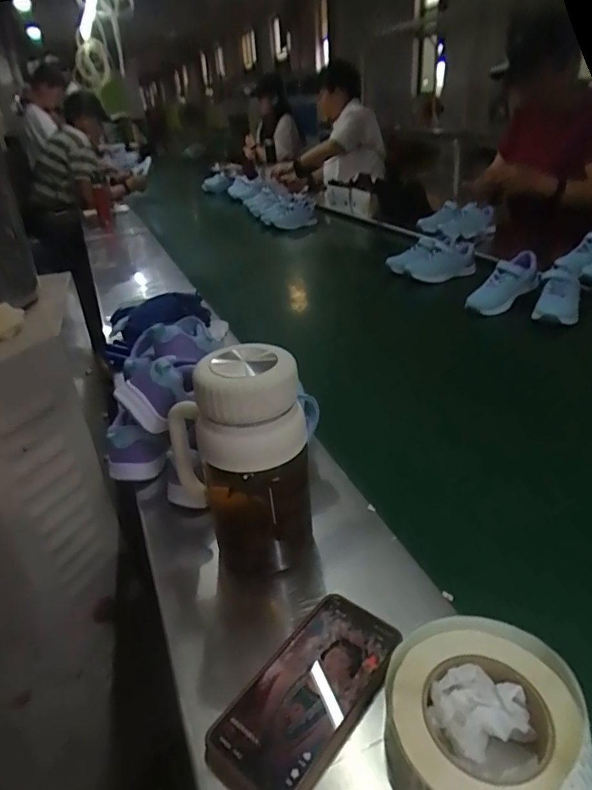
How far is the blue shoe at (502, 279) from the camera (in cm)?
109.9
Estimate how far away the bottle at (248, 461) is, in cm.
49.4
